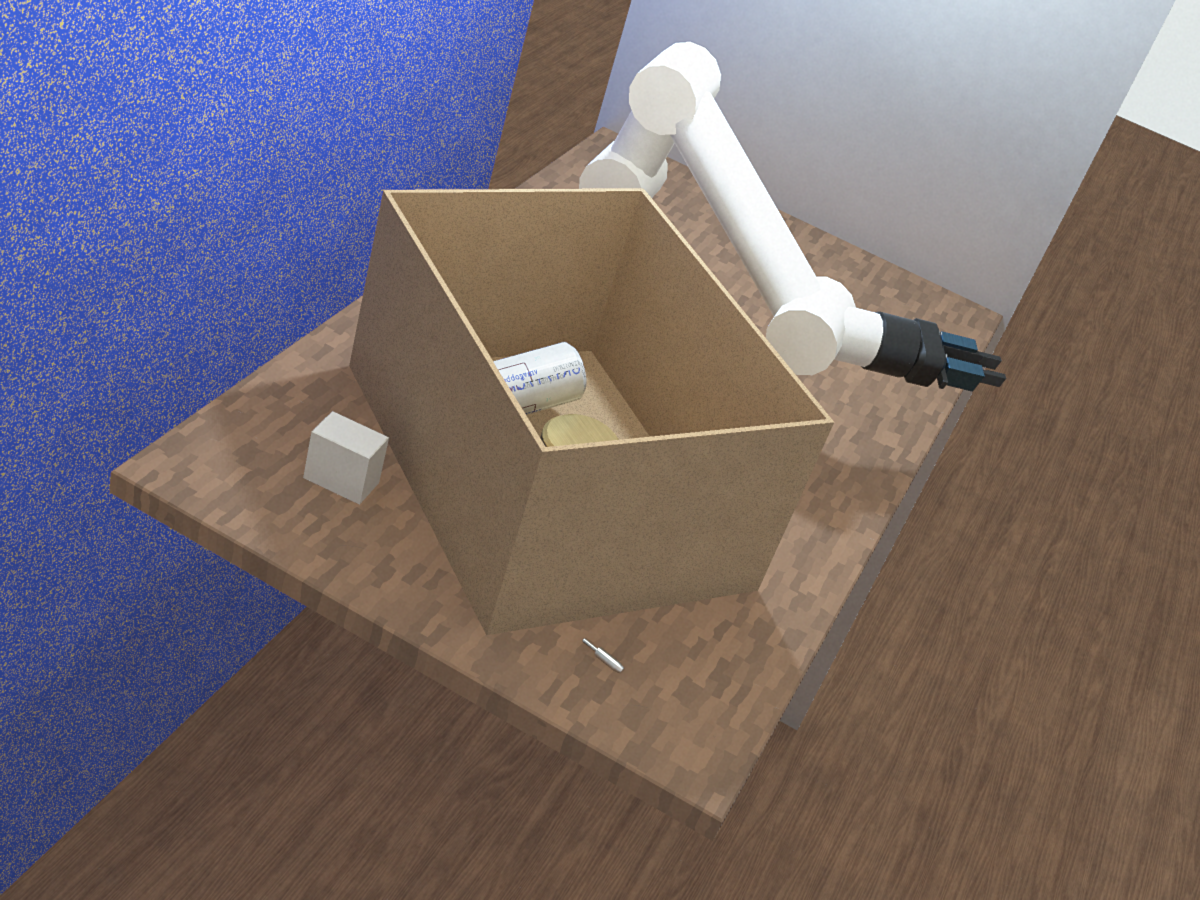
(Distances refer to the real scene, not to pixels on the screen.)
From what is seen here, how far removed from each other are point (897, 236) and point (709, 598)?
2.717ft

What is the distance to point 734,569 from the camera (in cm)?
145.4

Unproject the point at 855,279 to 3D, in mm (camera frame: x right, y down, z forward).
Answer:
(351, -235, 2052)

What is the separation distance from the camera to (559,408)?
1.642 metres

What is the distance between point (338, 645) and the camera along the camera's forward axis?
2.492m

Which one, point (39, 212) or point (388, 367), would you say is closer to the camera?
point (39, 212)

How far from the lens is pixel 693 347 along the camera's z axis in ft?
5.089

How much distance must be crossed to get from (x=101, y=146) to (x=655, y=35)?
93.2 cm

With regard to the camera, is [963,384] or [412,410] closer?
[412,410]

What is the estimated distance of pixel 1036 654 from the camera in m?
2.944

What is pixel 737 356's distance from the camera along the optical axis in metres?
1.482

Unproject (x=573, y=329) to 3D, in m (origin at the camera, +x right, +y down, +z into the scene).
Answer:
(-0.030, -0.138, 1.709)

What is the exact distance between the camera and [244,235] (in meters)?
1.749

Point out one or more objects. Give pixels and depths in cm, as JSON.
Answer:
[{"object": "plug", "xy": [605, 657], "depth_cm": 135.8}]

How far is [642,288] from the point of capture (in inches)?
64.18

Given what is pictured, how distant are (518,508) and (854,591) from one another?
1.258 meters

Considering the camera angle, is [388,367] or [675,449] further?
[388,367]

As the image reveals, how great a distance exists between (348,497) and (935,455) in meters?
1.088
